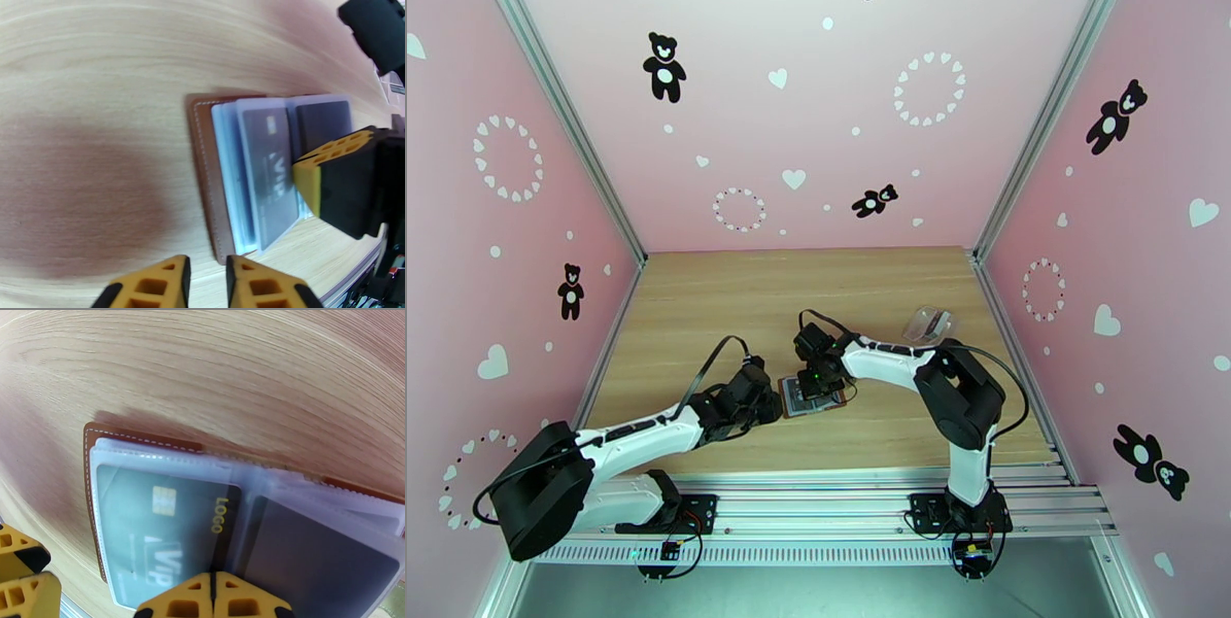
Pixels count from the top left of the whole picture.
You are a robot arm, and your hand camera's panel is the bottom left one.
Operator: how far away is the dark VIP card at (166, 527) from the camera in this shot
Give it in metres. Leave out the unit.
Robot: 0.08
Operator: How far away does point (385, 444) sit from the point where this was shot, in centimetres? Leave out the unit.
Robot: 6
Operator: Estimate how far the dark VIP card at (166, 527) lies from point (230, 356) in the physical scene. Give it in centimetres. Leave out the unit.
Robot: 7
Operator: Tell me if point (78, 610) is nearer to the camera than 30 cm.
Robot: yes
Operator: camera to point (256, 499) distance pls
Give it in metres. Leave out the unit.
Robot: 0.07
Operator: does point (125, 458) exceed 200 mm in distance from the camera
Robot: no
